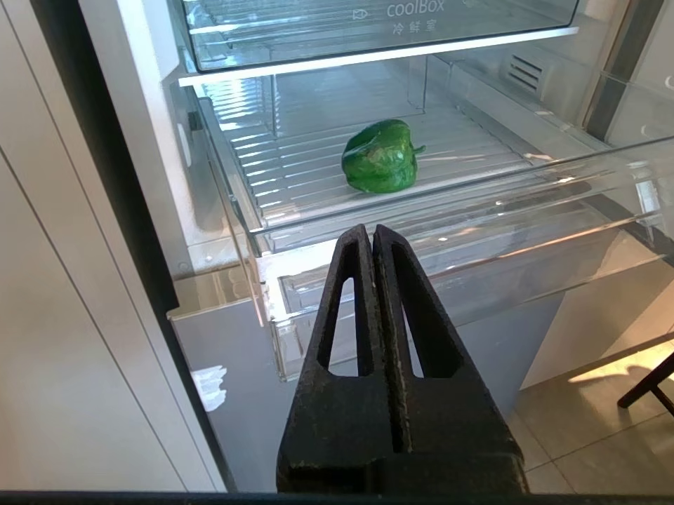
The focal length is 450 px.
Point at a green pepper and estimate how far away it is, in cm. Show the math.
Position in the image: (379, 165)
Edges: (346, 145), (417, 166)
Apparent size = √((417 − 346)² + (166 − 145)²) = 74 px
True size ≈ 8.5 cm
Depth = focal length × true size / apparent size = 450 × 8.5 / 74 = 51.7 cm
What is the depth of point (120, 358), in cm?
58.3
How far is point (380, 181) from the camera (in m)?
0.510
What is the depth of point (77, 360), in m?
0.560
